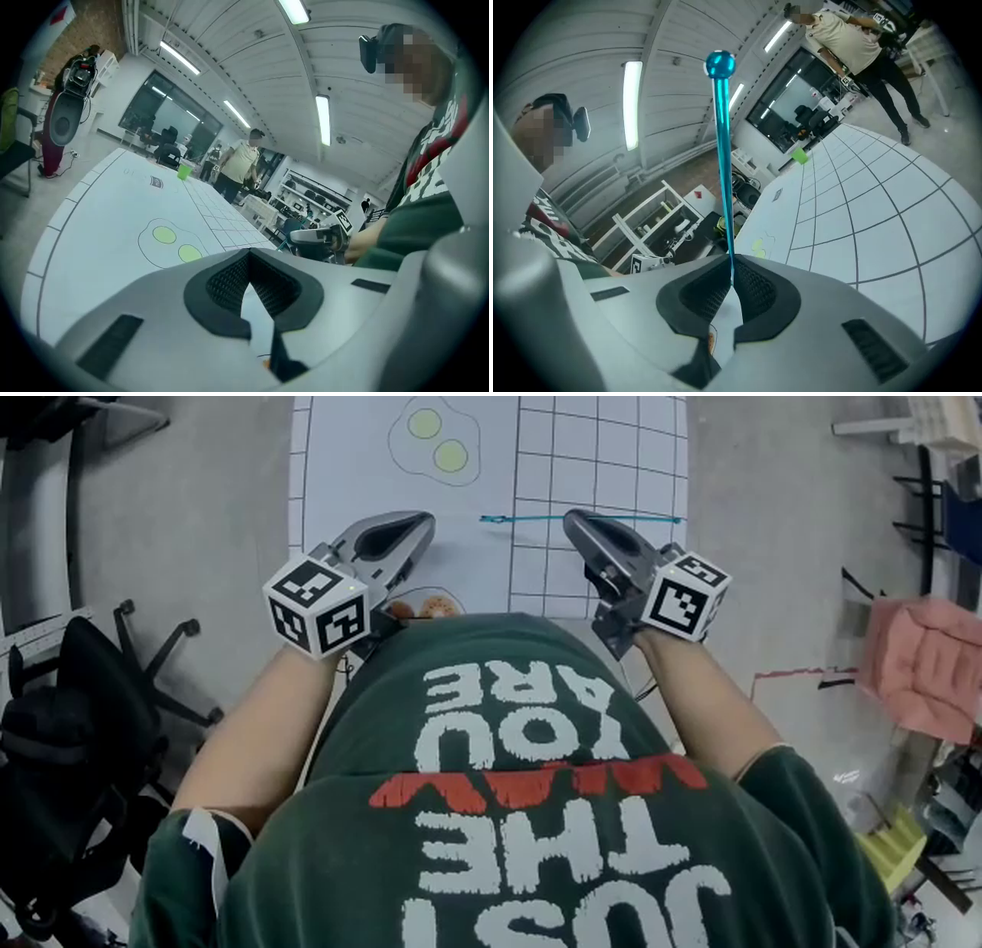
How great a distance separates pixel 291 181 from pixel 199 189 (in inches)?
131.92

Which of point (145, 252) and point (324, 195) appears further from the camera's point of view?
point (324, 195)

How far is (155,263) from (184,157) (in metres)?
5.216

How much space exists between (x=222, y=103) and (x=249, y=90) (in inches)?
69.74

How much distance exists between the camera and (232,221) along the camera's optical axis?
451mm

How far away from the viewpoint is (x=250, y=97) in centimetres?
255.6

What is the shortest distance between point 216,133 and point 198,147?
1.047 m

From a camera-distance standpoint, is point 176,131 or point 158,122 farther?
point 158,122

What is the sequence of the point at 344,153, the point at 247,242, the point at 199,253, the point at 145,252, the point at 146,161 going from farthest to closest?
the point at 344,153 > the point at 146,161 > the point at 247,242 > the point at 199,253 > the point at 145,252

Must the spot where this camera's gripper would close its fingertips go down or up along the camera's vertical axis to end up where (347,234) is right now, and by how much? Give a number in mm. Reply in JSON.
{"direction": "down", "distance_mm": 42}

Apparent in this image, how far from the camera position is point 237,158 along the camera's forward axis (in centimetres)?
182.8

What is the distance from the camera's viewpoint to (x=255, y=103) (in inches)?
106.99

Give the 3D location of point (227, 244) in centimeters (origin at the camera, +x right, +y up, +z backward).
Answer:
(-4.8, -13.4, -29.0)

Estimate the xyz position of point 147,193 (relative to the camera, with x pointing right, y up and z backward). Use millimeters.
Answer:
(-269, 2, -257)

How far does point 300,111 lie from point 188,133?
4.079 metres

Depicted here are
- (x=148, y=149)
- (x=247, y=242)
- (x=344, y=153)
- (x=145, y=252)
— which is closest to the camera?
(x=145, y=252)

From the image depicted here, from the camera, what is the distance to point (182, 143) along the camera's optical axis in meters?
3.687

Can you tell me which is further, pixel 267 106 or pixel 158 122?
pixel 158 122

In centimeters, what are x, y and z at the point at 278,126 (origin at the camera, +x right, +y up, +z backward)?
(101.4, 208.6, -315.7)

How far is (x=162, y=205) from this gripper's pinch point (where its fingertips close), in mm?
272

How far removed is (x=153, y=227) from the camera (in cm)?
18.0

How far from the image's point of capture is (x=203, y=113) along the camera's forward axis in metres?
4.031

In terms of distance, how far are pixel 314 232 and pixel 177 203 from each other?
14.74 inches

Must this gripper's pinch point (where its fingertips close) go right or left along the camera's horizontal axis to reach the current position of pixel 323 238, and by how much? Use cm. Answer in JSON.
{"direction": "right", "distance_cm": 15.5}

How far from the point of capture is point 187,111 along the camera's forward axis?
358.9 cm

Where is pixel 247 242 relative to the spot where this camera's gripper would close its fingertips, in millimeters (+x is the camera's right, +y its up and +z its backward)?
(-4, -105, -252)

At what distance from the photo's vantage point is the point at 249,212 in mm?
3979
